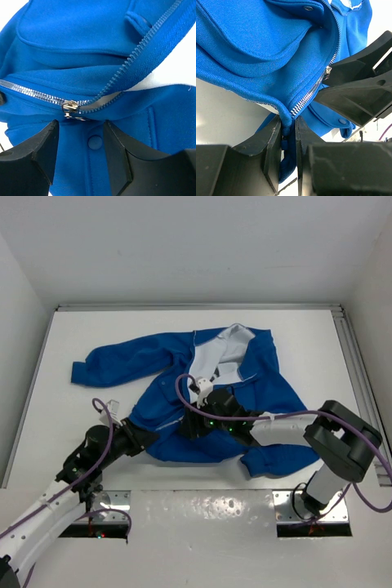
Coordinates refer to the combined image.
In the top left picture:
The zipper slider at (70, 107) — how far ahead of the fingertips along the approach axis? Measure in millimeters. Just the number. 9
